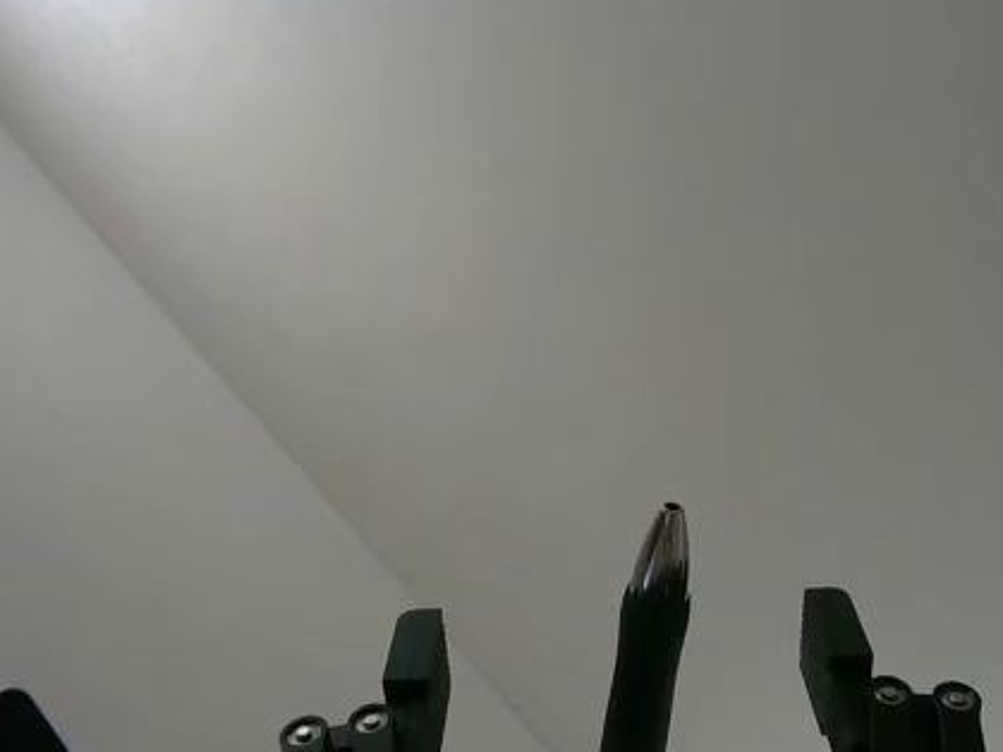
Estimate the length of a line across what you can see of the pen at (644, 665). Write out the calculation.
Physical span ≈ 1.1 cm
Edge pixels: (615, 660), (679, 671)
Apparent span = √((679 - 615)² + (671 - 660)²) = 65 px
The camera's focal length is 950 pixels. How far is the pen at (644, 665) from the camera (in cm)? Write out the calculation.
Distance = focal length × physical span / apparent span = 950 × 1.1 / 65 = 16.1 cm
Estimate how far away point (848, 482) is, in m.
0.473
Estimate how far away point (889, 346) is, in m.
0.413
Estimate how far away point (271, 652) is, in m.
0.807
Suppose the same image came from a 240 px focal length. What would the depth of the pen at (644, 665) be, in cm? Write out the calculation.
Distance = focal length × physical span / apparent span = 240 × 1.1 / 65 = 4.1 cm
